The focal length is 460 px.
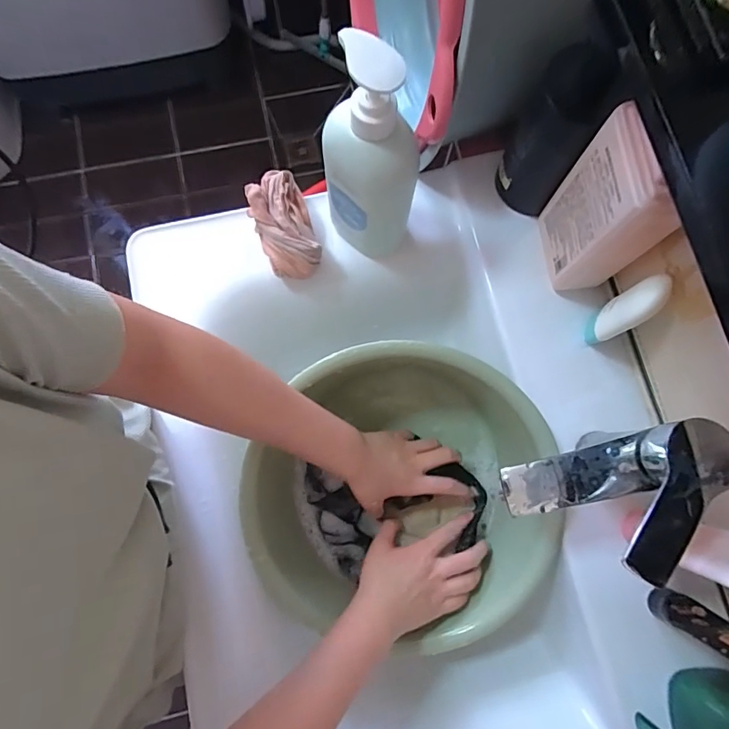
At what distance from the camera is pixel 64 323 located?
247mm

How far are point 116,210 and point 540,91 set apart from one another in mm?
1541

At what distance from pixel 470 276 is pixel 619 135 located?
8.10 inches

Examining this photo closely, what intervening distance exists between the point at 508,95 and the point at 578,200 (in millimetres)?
142

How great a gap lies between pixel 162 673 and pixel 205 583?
76 mm

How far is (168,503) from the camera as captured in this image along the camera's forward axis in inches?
16.58

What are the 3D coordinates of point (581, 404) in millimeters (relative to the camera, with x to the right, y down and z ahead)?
(229, 43, 488)

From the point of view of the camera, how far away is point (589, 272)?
0.442 metres

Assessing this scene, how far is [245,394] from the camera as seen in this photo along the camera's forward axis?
35.4cm

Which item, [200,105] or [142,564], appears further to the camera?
[200,105]

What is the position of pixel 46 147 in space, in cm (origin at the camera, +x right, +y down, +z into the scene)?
(-104.4, -71.1, 151.3)

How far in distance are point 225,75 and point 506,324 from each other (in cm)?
147.6

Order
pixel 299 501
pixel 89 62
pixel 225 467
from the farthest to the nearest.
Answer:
pixel 89 62 → pixel 299 501 → pixel 225 467

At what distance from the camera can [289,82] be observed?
5.151 ft

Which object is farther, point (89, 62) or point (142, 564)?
point (89, 62)

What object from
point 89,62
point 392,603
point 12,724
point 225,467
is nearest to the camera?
point 12,724

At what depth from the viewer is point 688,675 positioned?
0.410 m

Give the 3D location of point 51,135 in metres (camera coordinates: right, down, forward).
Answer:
(-1.027, -0.754, 1.514)

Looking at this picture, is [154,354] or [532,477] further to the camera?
[532,477]

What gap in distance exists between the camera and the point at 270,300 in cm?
53.1

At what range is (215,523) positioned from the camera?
454mm

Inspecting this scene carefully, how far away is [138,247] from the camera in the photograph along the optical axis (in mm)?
525

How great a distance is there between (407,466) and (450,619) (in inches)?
6.39
